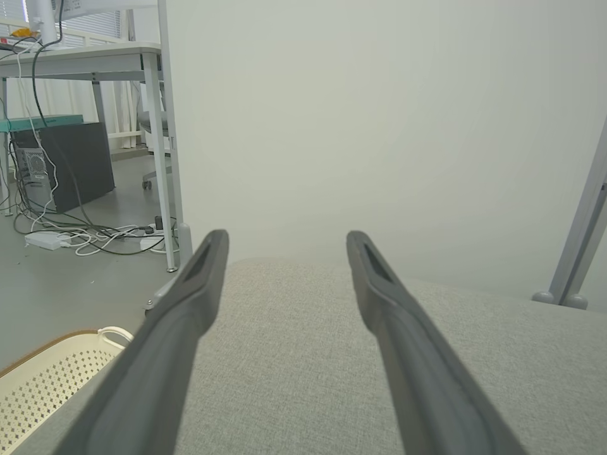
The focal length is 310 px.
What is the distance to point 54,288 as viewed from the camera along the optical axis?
3.301ft

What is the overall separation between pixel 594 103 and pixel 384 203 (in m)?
0.417

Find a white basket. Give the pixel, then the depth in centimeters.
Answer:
[19,392], 52.7 centimeters

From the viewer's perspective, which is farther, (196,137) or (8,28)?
(8,28)

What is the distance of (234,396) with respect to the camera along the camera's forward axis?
269mm

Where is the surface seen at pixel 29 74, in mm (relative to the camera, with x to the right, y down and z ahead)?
(-1117, -626, 1167)

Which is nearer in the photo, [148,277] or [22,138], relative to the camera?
[148,277]

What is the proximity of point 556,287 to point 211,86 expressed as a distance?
0.927 meters

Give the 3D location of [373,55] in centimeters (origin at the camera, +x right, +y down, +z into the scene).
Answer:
(14.5, -35.6, 62.5)

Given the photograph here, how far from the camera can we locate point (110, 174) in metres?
1.929

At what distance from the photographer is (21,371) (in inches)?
21.03

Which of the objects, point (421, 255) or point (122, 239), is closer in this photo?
point (421, 255)

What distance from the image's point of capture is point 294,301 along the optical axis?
15.96 inches

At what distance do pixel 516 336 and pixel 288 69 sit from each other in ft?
2.145

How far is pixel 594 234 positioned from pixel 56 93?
338.1 cm

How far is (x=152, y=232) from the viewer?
1.385 m

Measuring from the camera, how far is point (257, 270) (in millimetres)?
496

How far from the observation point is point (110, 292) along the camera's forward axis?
3.274 feet
